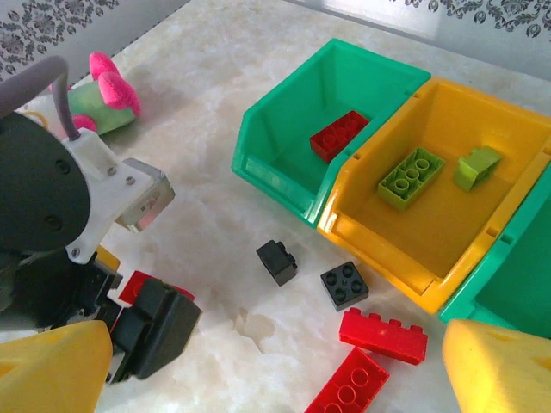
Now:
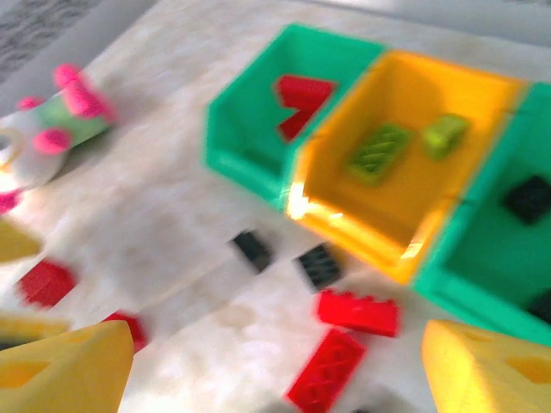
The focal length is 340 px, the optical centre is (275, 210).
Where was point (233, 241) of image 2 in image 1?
[257, 250]
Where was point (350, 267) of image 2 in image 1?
[376, 289]
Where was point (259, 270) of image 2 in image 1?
[281, 282]
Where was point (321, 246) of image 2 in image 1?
[348, 265]
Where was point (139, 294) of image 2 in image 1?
hidden
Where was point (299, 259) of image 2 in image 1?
[323, 275]
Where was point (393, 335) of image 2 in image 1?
[417, 362]
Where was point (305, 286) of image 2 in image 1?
[327, 304]
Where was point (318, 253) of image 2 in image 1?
[346, 272]
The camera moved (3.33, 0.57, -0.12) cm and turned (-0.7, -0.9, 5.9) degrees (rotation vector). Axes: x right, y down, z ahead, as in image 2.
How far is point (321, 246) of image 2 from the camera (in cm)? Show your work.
Match in image 1: (348, 265)
Lens distortion: small
With the camera's turn undone = (348, 265) rotated by (0.7, 0.9, -5.9) degrees = (359, 253)
Disparity in x = 359 − 321 = 38 px
Pixels from centre = 359 − 275 = 84 px
Depth = (focal length × move right − pixels from centre × move ahead) ÷ disparity = (340 × 3.33 − 84 × (-0.12)) ÷ 38 = (1132.2 − (-10.08)) ÷ 38 = 1142.28 ÷ 38 = 30.1 cm
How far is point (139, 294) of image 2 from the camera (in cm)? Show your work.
Match in image 1: hidden, so can't triangulate
Depth by eye ≈ 34.7 cm
